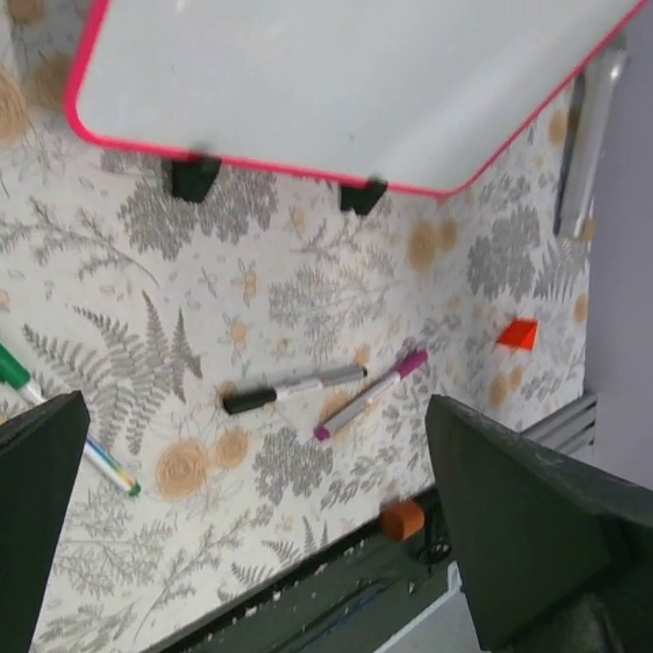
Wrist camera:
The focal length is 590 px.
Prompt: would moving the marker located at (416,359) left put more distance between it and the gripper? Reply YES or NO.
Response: NO

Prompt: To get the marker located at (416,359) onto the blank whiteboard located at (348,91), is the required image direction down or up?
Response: up

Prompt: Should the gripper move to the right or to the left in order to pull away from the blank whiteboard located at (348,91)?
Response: left

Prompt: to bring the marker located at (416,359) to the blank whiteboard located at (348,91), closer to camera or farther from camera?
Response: closer

